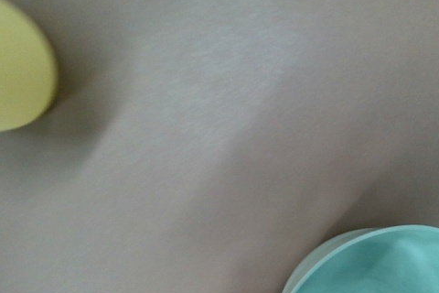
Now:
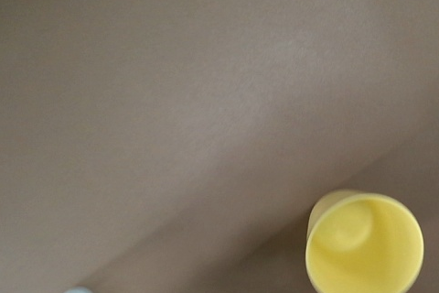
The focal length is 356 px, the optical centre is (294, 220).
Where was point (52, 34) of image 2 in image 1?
out of view
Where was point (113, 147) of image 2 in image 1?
out of view
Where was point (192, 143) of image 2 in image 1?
out of view
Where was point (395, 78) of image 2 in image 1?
out of view
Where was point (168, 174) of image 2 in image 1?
out of view
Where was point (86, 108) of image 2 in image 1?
out of view
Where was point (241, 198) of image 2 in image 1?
out of view
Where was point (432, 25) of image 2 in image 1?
out of view
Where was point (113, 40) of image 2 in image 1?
out of view
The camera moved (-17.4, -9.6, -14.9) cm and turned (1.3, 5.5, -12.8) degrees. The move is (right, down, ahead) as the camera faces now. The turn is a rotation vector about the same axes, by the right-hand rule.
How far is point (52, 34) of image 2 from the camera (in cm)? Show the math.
Match in image 1: out of view, so can't triangulate
Estimated depth ≈ 25.3 cm
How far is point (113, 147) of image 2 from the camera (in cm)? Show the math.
Match in image 1: out of view, so can't triangulate
Estimated depth ≈ 27.6 cm
